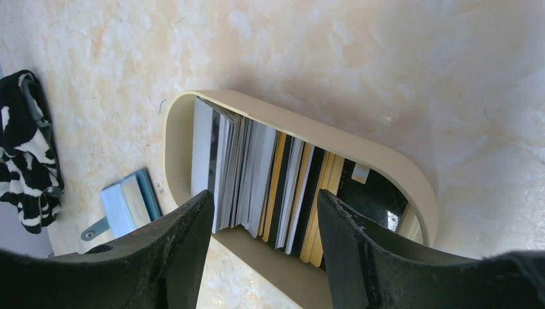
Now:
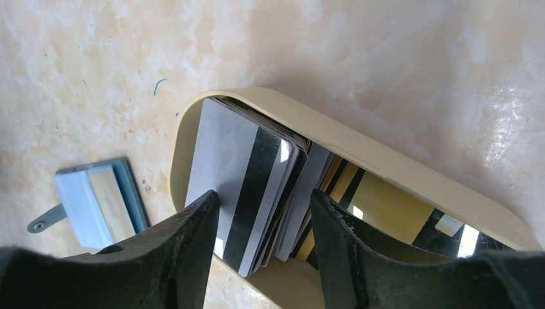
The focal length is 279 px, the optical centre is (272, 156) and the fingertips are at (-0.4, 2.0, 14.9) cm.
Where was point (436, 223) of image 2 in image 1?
[351, 174]
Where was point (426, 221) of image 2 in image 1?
[341, 172]
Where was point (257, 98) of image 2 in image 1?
[212, 94]
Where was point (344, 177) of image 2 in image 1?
[279, 146]
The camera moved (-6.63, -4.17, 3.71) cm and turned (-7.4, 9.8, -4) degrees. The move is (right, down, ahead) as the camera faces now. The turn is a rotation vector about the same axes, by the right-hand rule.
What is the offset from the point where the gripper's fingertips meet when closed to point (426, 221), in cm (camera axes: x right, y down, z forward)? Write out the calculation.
Same point in image 1: (341, 172)
Lens distortion: small
With the camera's turn undone = (341, 172) rotated by (7.4, -9.8, 4) degrees = (292, 139)
Disparity in x = 292 − 426 = -134 px
Pixels from centre = 292 − 272 = 20 px
Depth = (focal length × move right − pixels from centre × move ahead) ÷ disparity = (279 × (-6.63) − 20 × 3.71) ÷ (-134) = (-1849.77 − 74.2) ÷ (-134) = -1923.97 ÷ (-134) = 14.4 cm
Right of the camera = (x − centre x) × depth ÷ focal length = (426 − 272) × 14.4 ÷ 279 = 7.9 cm
Down from the camera = (y − centre y) × depth ÷ focal length = (221 − 156) × 14.4 ÷ 279 = 3.4 cm
Offset = (right, down, depth) − fingertips = (7.9, 3.4, 14.4) − (-0.4, 2.0, 14.9) = (8.3, 1.4, -0.5) cm
If I closed now, would that point be between the fingertips? no
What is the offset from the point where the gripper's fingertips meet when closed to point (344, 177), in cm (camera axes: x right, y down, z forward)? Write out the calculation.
Same point in image 1: (279, 146)
Lens distortion: small
With the camera's turn undone = (279, 146) rotated by (7.4, -9.8, 4) degrees = (233, 108)
Disparity in x = 233 − 344 = -111 px
Pixels from centre = 233 − 272 = -39 px
Depth = (focal length × move right − pixels from centre × move ahead) ÷ disparity = (279 × (-6.63) − (-39) × 3.71) ÷ (-111) = (-1849.77 − (-144.69)) ÷ (-111) = -1705.08 ÷ (-111) = 15.4 cm
Right of the camera = (x − centre x) × depth ÷ focal length = (344 − 272) × 15.4 ÷ 279 = 4.0 cm
Down from the camera = (y − centre y) × depth ÷ focal length = (177 − 156) × 15.4 ÷ 279 = 1.2 cm
Offset = (right, down, depth) − fingertips = (4.0, 1.2, 15.4) − (-0.4, 2.0, 14.9) = (4.4, -0.8, 0.5) cm
If I closed now, would that point be between the fingertips? maybe
